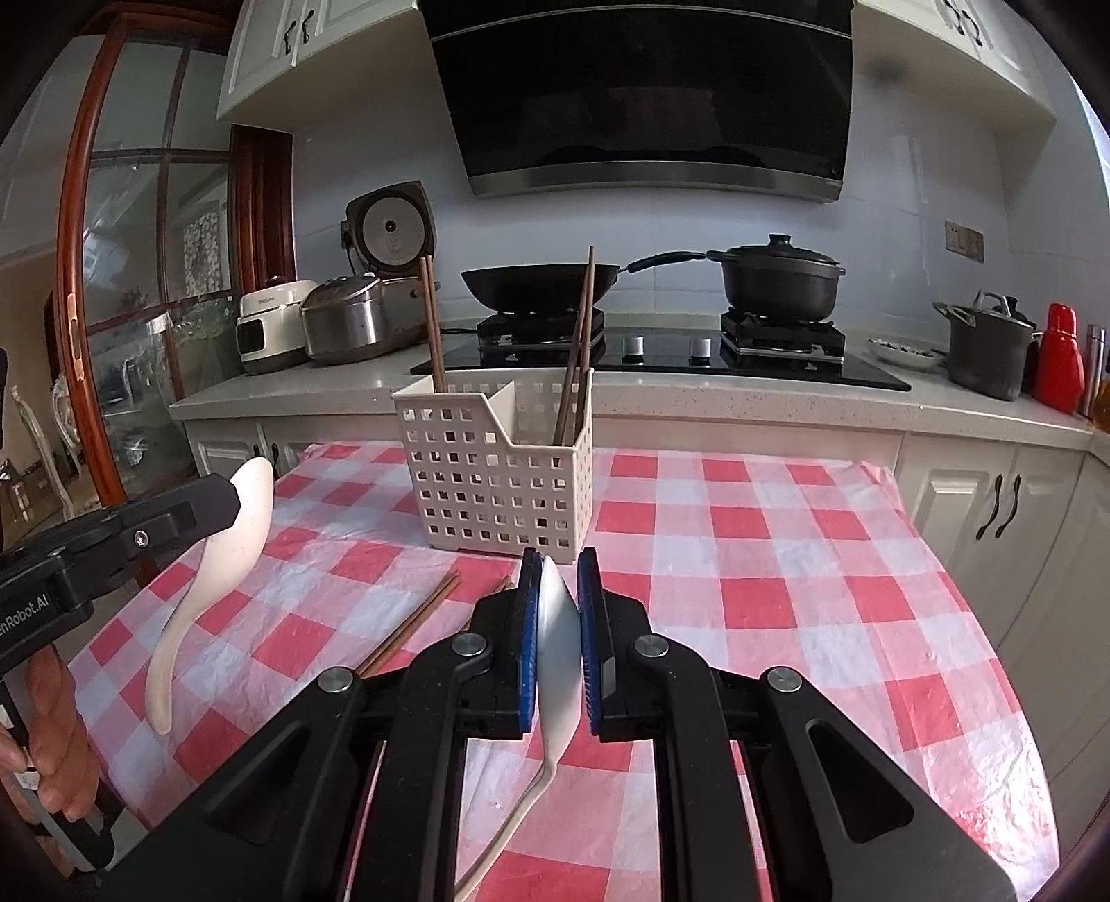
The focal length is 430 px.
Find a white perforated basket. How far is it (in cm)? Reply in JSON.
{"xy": [491, 483], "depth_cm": 33.2}
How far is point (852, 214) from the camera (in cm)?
77.9
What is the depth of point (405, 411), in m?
0.323
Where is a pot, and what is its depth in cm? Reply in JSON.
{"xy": [776, 279], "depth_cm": 59.7}
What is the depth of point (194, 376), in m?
1.096
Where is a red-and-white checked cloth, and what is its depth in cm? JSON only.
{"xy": [764, 562], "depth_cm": 32.8}
